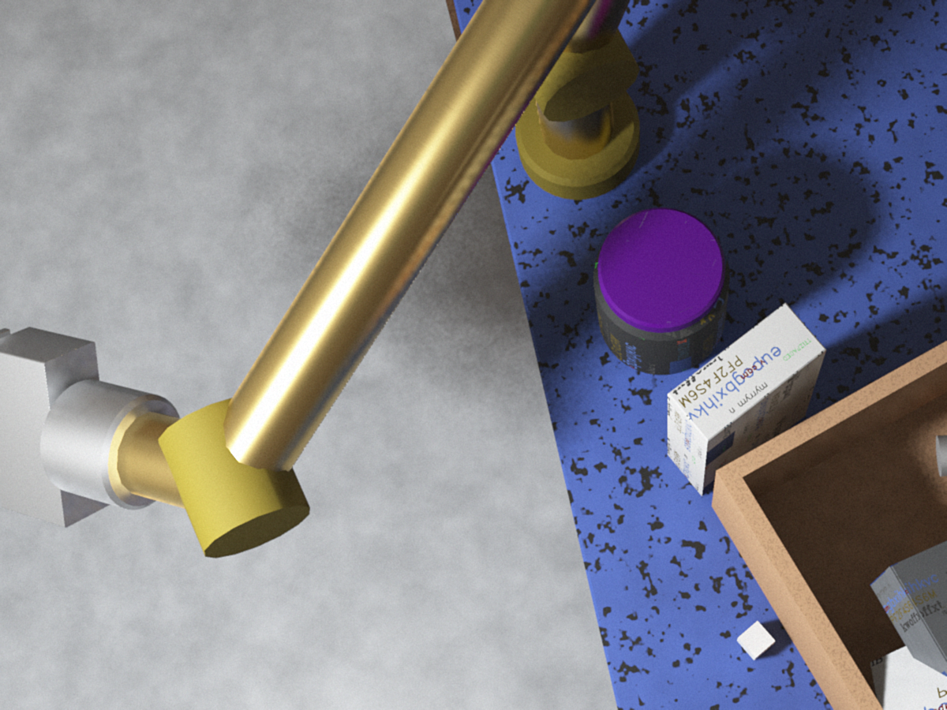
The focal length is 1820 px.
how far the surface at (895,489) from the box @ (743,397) 203 millimeters
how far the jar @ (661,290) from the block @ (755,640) 239 millimeters
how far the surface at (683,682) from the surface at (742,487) 166 millimeters
